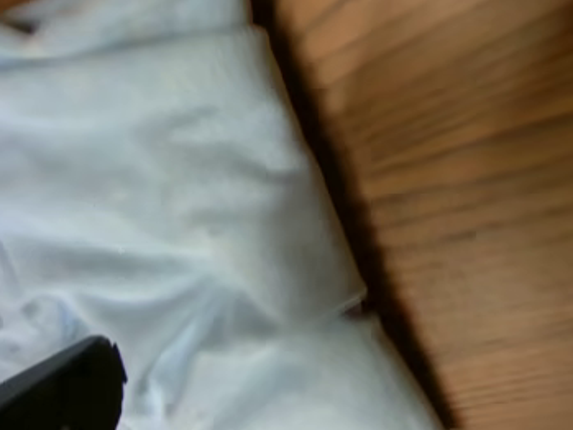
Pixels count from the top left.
In the pointing direction, the distance still to close between the jaws and the white garment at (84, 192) is 9.7cm.
Seen from the wrist camera, the white garment is offset from the fingertips by 10.1cm to the left.
